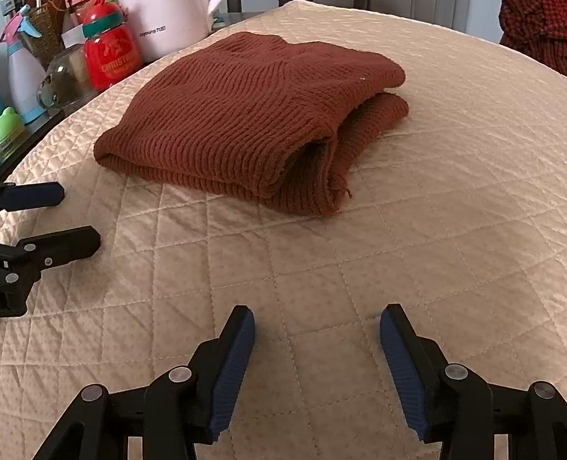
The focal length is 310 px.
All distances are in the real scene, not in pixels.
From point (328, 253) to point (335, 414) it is 7 cm.
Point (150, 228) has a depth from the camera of 16 cm.
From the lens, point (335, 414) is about 10 cm away.
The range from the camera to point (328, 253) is 14 cm.
